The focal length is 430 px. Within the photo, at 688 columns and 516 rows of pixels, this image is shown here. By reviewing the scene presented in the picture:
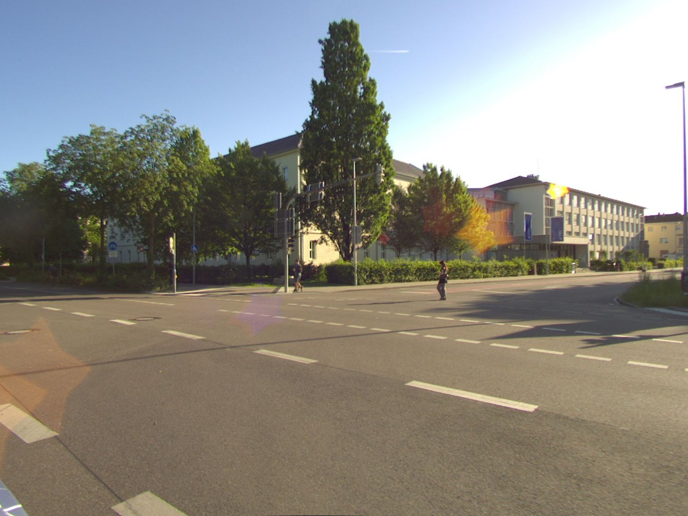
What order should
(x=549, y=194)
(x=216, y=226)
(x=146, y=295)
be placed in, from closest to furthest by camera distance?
(x=146, y=295) → (x=216, y=226) → (x=549, y=194)

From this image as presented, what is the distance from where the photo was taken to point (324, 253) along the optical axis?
4826cm

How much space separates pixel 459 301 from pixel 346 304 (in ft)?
17.5

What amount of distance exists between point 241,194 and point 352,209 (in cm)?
893

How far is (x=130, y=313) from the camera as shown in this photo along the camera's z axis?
13406 mm

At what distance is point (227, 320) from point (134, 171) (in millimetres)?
16997

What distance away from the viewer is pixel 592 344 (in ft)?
27.7

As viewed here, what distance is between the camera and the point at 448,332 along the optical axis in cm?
984

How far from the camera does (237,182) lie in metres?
32.4

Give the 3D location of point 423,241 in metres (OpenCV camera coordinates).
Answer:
(8.05, -1.63, 44.27)

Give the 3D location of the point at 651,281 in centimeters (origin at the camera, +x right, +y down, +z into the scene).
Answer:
(1523, 113, 2231)

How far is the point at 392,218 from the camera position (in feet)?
118

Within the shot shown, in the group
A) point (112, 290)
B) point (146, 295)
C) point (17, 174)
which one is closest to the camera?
point (146, 295)

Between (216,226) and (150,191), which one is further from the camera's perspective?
(216,226)

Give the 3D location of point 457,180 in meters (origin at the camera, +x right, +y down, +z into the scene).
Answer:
(11.66, -7.75, 45.05)

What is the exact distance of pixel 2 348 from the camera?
7.54m

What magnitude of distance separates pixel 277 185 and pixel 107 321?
24.3 metres

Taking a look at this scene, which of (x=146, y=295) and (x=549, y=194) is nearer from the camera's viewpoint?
(x=146, y=295)

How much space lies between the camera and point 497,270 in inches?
1721

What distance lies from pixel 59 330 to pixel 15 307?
8.38 m

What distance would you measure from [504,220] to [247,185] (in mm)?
51286

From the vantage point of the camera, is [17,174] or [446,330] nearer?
[446,330]

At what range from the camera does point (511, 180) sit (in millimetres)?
78796
